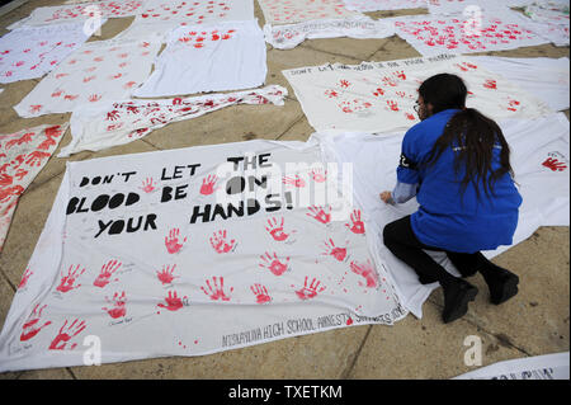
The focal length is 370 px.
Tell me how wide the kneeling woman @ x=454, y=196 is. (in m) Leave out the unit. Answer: 0.50
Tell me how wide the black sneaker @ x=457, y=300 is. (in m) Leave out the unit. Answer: 0.11
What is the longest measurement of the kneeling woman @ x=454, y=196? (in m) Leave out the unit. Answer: 0.93
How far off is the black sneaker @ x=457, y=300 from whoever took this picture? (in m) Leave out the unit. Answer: 1.47
